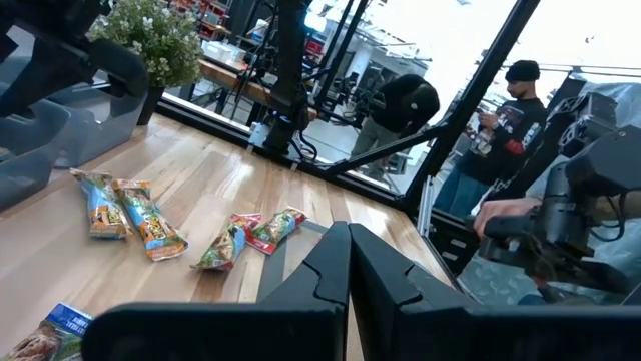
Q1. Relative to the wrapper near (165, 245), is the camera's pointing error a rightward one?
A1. yes

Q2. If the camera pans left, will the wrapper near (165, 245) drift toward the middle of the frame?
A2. yes

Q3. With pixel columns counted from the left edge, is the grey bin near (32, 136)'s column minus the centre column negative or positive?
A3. negative

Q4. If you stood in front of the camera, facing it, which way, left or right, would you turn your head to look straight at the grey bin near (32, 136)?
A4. right

